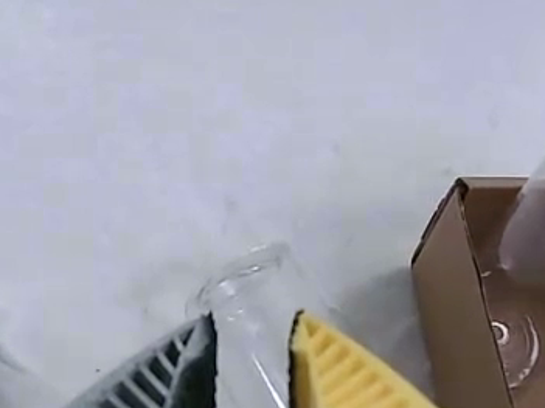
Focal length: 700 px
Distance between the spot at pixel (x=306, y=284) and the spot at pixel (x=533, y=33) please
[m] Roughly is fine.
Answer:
0.18m
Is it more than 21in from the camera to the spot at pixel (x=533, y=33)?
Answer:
No
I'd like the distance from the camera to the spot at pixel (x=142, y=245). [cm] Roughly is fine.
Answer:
24cm
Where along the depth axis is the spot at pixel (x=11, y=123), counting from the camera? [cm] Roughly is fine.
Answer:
26cm
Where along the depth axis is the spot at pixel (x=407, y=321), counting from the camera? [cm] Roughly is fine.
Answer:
24cm
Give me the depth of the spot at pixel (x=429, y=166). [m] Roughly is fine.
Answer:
0.28m
